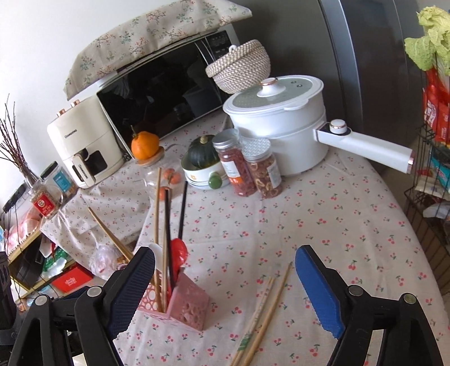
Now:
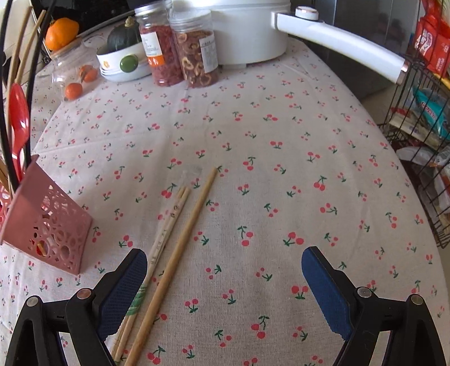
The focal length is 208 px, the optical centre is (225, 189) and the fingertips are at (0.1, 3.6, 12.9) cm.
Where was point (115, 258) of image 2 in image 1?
[229, 320]
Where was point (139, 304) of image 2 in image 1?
[245, 344]
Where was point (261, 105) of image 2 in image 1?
[315, 211]
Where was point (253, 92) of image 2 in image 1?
[309, 199]
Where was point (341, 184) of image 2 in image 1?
[366, 263]
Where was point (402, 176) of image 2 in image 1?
[413, 245]
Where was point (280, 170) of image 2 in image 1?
[328, 260]
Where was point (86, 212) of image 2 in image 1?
[207, 294]
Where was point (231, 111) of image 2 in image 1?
[295, 219]
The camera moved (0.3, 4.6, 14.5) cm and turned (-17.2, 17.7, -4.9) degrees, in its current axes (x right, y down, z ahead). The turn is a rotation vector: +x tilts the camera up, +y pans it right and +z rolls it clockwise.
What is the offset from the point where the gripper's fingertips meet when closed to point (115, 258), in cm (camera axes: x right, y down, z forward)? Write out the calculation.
In image 1: (229, 320)
Lens distortion: too large to triangulate
Depth ≈ 16.7 cm
Right of the camera ≈ -10.4 cm
Down from the camera ≈ 6.4 cm
Offset = (right, down, depth) − fingertips = (-10.4, 6.4, 16.7) − (0.1, 3.6, 12.9) = (-10.5, 2.8, 3.8) cm
Between the fingers? no
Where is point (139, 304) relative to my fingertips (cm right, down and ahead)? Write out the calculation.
In image 1: (245, 344)
Lens distortion: too large to triangulate
Depth ≈ 14.2 cm
Right of the camera ≈ -7.2 cm
Down from the camera ≈ 9.5 cm
Offset = (right, down, depth) − fingertips = (-7.2, 9.5, 14.2) − (0.1, 3.6, 12.9) = (-7.3, 5.9, 1.3) cm
Between the fingers? no
